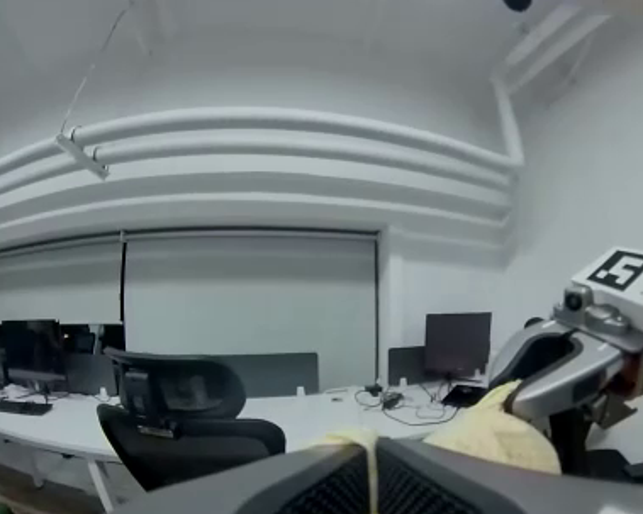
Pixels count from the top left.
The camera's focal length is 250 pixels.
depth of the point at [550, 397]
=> Around 111 mm
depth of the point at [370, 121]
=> Around 1109 mm
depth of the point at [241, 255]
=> Around 1703 mm
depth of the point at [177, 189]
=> Around 1548 mm
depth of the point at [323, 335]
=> Around 1651 mm
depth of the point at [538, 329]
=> Around 182 mm
